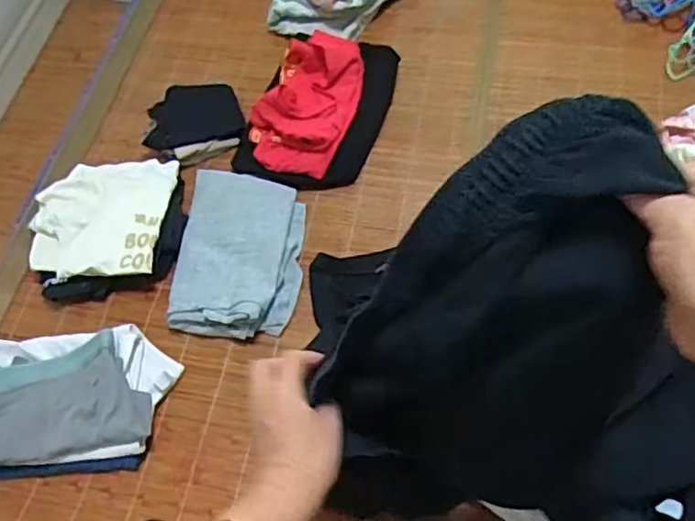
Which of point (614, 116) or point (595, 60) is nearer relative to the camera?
point (614, 116)

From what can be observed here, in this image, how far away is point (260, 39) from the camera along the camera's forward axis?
1295mm

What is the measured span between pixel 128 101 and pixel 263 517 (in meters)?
1.045

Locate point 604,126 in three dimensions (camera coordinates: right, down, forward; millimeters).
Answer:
(130, -68, 327)

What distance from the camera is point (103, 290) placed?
1.000m

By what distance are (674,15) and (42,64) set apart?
1793 mm

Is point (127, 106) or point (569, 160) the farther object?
point (127, 106)

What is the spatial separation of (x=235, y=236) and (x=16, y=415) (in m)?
0.396

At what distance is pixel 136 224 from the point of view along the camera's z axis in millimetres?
1022

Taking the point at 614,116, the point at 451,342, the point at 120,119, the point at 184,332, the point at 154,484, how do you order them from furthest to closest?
the point at 120,119 > the point at 184,332 > the point at 154,484 > the point at 451,342 > the point at 614,116

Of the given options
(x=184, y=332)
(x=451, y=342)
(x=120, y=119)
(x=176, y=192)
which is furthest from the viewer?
(x=120, y=119)

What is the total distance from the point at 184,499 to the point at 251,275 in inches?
12.70

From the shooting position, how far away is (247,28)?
51.80 inches

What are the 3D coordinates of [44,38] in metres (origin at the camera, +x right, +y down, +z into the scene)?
(-0.956, -0.700, 2.036)

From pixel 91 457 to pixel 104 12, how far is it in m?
1.710

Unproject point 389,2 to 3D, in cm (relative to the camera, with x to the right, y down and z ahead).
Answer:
(8.4, -51.5, 128.6)

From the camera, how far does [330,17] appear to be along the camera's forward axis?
1.222 meters

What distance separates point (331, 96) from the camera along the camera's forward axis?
1.115 meters

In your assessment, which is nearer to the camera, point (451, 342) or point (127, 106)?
point (451, 342)

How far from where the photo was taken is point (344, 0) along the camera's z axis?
1.186 meters

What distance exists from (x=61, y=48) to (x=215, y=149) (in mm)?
1259

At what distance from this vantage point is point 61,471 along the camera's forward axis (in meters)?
0.916

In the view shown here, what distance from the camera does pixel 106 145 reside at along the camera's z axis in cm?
118.1
